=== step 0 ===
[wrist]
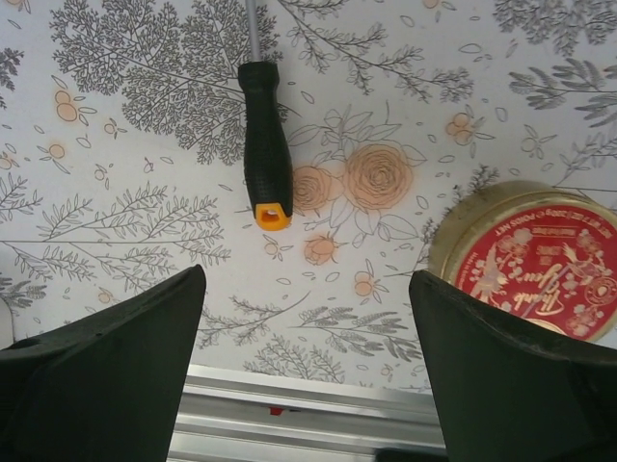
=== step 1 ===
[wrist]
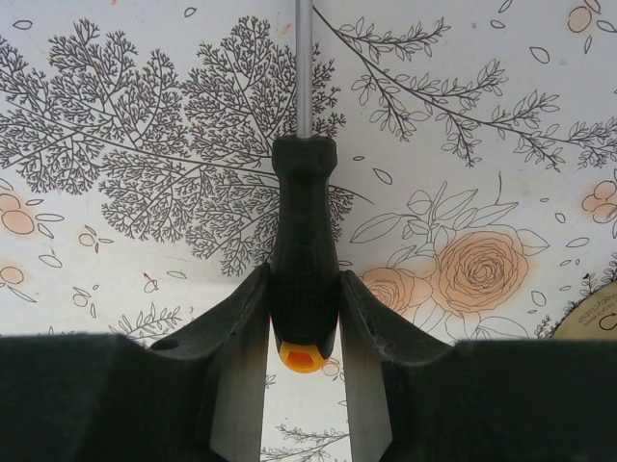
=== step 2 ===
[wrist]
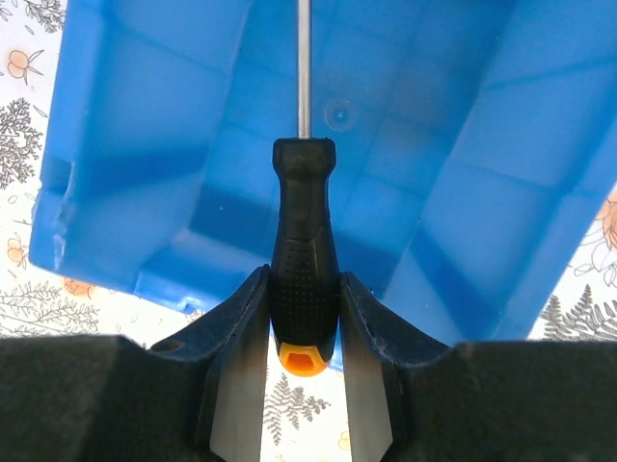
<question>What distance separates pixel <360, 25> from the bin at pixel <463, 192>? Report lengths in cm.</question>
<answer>10.1 centimetres.</answer>
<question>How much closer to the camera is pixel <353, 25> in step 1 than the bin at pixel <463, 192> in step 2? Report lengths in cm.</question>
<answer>5.6 centimetres.</answer>
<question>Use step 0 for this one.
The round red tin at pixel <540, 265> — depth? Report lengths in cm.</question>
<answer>19.2 centimetres.</answer>
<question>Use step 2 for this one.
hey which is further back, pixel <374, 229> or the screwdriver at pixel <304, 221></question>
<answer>Pixel <374, 229>.</answer>
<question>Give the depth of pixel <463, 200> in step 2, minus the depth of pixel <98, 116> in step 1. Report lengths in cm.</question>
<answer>4.4 centimetres.</answer>
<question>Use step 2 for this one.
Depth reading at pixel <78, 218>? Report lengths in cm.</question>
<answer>12.0 centimetres.</answer>
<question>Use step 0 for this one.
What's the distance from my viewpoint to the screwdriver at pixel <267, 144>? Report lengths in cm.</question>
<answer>19.2 centimetres.</answer>
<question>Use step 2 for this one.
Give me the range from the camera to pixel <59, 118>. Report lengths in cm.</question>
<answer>10.6 centimetres.</answer>
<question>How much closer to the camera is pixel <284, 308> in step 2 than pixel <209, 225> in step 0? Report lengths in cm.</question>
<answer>10.0 centimetres.</answer>
